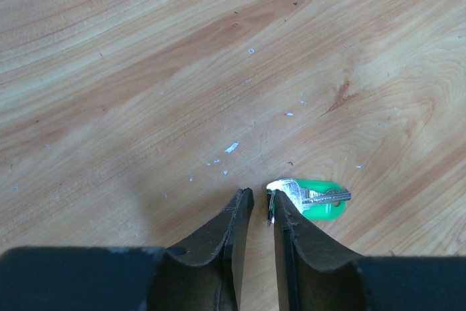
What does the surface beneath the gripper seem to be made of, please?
It seems to be made of wood, or something with a wood-grain finish.
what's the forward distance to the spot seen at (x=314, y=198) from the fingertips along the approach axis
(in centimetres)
Something like 0.5 cm.
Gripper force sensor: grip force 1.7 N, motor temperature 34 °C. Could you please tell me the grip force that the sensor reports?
The sensor reports a grip force of 1.7 N.
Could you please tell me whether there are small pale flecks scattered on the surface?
Yes, there are several.
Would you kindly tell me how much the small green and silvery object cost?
I'm sorry, but I can't tell its price from the photo.
